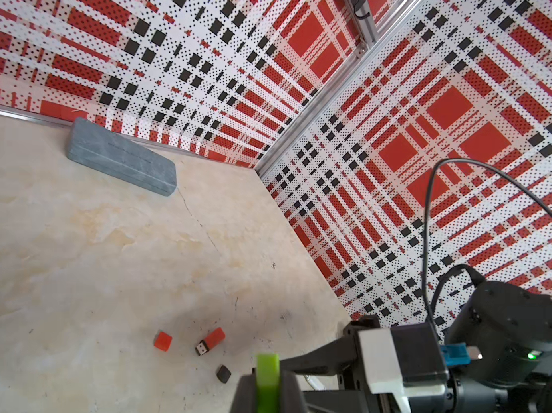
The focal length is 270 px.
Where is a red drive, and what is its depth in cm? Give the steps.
Location: (215, 337)
Edges: (197, 352), (223, 331)
Size in the image = √((223 - 197)² + (352 - 331)²) = 33 px
Real size ≈ 4.6 cm
Depth = focal length · real size / size in the image = 270 · 4.6 / 33 = 37.6 cm
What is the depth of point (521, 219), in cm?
60.0
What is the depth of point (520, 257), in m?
0.61
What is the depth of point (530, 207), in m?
0.59
